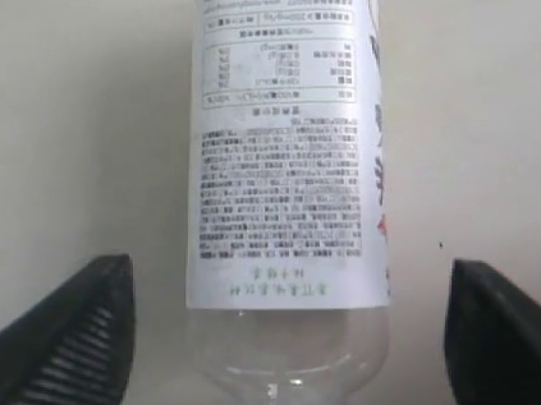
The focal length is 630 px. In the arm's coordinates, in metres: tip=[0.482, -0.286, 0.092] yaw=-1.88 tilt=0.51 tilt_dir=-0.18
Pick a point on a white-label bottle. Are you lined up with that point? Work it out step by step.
White-label bottle: at (288, 276)
Spot straight below the gripper: (311, 280)
Gap right in the picture ~ -0.007 m
Gap up in the picture ~ 0.001 m
Picture right, in the arm's axes = (cos(yaw), sin(yaw)) = (cos(-1.88), sin(-1.88)) = (-0.304, -0.953)
Picture up, in the arm's axes = (-sin(yaw), cos(yaw)) = (0.953, -0.304)
Move = gap right * picture right + gap up * picture up = -0.007 * (-0.304, -0.953) + 0.001 * (0.953, -0.304) = (0.003, 0.006) m
New position = tip + move = (0.482, -0.286) + (0.003, 0.006) = (0.485, -0.280) m
Distance to move = sqrt(0.003**2 + 0.006**2) = 0.007 m
Lined up (within 0.02 m)? 0.007 < 0.02, so yes
